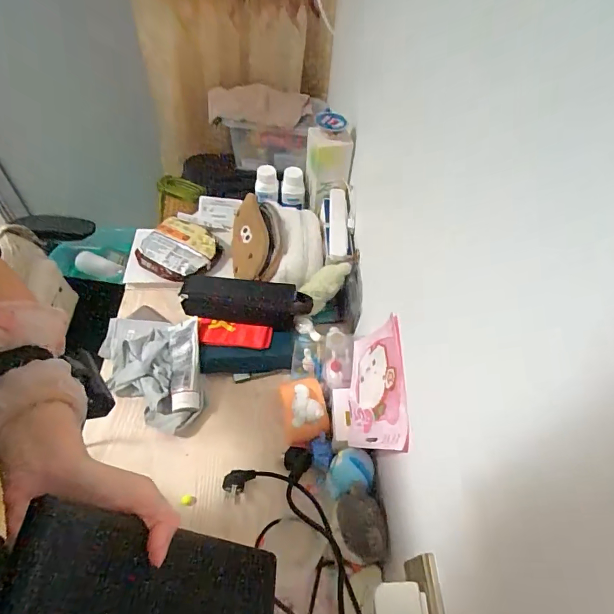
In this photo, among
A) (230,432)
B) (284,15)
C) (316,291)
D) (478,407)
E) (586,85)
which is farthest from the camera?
(284,15)

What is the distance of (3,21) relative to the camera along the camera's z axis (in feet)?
3.364

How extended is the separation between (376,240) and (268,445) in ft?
1.594

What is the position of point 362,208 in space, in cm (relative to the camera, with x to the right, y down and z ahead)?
(11.2, -20.0, 83.1)

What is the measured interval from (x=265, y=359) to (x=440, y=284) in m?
0.415

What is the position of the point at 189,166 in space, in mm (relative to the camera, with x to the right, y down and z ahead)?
(-373, -444, 1299)

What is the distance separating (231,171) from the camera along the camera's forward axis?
4.069 ft

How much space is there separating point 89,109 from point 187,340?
80.4 cm

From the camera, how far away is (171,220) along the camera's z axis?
842 mm

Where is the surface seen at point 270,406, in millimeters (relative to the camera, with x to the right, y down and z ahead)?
(-59, 161, 665)

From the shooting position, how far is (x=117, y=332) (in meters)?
0.742

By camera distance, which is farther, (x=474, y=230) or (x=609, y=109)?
(x=474, y=230)

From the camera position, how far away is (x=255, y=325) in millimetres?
715

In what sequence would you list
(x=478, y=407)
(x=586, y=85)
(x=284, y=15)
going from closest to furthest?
(x=586, y=85) < (x=478, y=407) < (x=284, y=15)

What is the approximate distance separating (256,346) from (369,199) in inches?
14.46

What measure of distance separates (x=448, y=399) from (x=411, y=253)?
36.1 centimetres

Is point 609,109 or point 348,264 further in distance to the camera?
point 348,264

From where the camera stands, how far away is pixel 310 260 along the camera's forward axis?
767 millimetres

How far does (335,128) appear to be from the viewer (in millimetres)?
755

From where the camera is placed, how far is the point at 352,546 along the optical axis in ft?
1.672

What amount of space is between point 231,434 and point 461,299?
53.5 cm

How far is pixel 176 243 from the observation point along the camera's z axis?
80.0 centimetres

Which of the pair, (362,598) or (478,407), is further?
(478,407)
